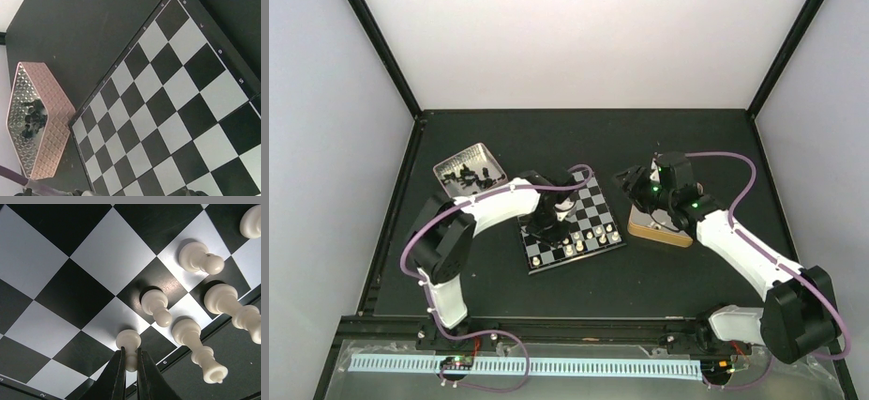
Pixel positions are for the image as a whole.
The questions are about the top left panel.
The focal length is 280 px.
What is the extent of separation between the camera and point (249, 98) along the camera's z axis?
0.227m

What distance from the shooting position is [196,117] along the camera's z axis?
10.32 inches

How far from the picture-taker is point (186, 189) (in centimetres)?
27.0

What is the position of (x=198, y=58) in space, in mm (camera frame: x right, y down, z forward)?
(61, -36, 262)

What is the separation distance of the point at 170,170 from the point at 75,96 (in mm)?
232

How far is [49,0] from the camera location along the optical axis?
540mm

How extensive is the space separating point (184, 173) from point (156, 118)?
64 mm

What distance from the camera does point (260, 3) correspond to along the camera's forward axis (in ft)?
0.774

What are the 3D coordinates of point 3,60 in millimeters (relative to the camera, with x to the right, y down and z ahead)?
(-381, -112, 800)

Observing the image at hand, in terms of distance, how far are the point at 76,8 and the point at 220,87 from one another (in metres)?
0.300

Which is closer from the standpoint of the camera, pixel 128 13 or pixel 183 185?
pixel 183 185

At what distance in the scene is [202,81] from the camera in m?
0.258

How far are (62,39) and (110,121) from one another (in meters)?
0.212

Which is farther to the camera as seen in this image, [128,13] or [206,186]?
[128,13]

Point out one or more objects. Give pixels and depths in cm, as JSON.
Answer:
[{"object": "pink tray", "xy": [51, 152], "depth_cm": 47.9}]

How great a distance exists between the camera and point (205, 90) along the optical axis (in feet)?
0.840

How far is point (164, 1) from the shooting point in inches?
11.51

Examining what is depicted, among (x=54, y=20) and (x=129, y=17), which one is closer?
(x=129, y=17)
